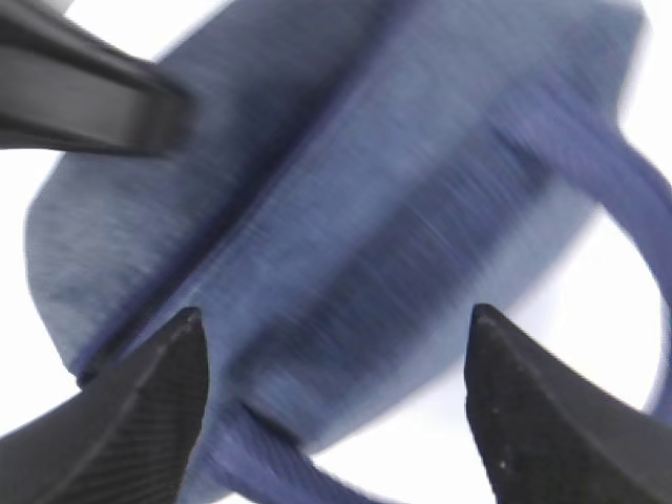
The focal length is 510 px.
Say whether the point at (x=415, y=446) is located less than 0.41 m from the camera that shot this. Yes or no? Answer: Yes.
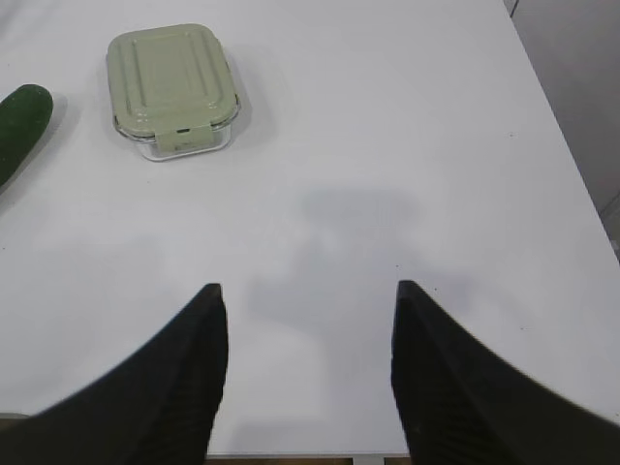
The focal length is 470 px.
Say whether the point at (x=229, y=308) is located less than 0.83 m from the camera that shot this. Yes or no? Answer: Yes.
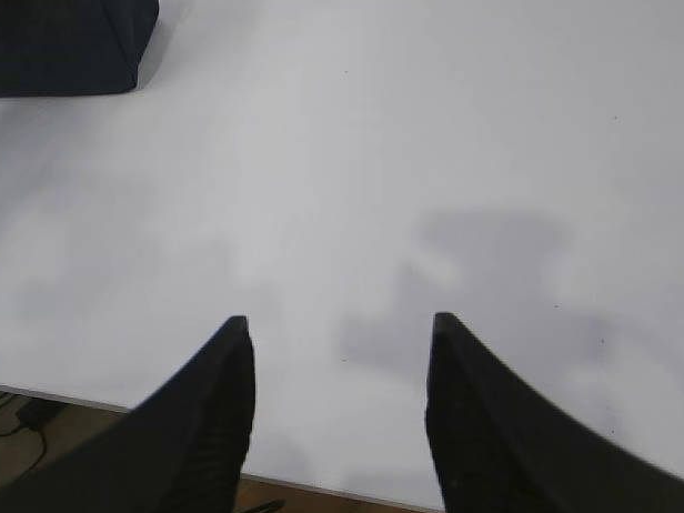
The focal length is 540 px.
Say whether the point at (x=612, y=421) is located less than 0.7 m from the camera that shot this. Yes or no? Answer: Yes.
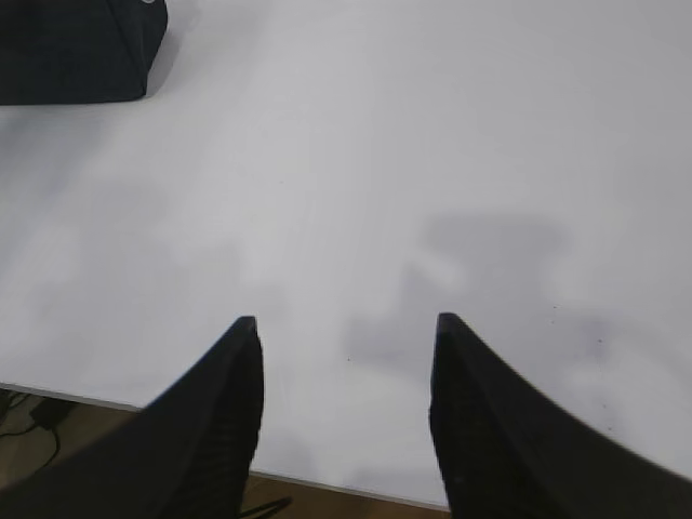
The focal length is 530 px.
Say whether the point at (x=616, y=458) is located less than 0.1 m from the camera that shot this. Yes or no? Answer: Yes.
